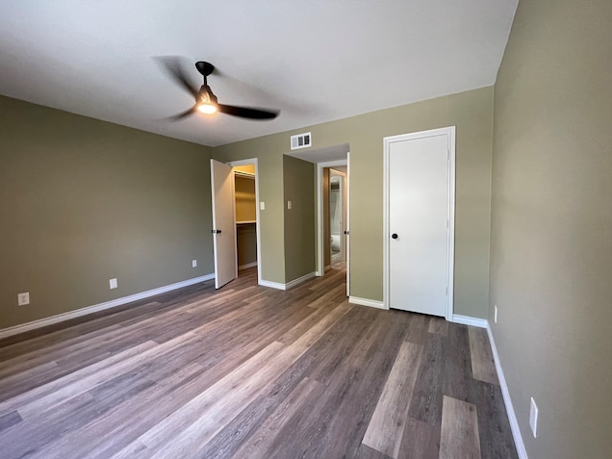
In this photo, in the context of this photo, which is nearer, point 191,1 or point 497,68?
point 191,1

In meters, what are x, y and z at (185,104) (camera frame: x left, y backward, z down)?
(1.33, -2.73, -1.38)

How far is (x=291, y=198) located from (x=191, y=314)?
7.01 feet

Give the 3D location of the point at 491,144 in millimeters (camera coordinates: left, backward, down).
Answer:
(-1787, -2390, -818)

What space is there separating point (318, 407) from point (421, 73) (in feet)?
8.92

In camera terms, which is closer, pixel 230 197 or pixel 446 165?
pixel 446 165

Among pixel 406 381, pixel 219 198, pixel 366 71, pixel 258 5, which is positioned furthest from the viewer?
pixel 219 198

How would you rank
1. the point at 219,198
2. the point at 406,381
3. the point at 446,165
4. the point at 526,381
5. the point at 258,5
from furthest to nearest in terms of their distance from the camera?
the point at 219,198 > the point at 446,165 > the point at 406,381 > the point at 258,5 > the point at 526,381

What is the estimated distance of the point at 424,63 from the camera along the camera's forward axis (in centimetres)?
202

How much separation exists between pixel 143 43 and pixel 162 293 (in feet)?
10.7

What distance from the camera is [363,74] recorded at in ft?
7.10

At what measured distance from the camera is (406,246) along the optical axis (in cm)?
286

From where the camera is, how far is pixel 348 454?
1.25m

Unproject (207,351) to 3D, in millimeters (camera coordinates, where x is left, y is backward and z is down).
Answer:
(876, -2197, 1083)

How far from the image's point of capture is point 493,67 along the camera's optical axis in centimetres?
208

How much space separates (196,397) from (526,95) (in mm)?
2643

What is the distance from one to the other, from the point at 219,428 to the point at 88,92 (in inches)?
123

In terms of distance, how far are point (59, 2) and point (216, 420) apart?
101 inches

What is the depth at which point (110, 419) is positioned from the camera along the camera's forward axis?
4.92ft

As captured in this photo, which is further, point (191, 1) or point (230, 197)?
point (230, 197)

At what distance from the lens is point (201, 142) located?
13.9 ft

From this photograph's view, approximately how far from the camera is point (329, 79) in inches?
88.1

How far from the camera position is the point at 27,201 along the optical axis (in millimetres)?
2621
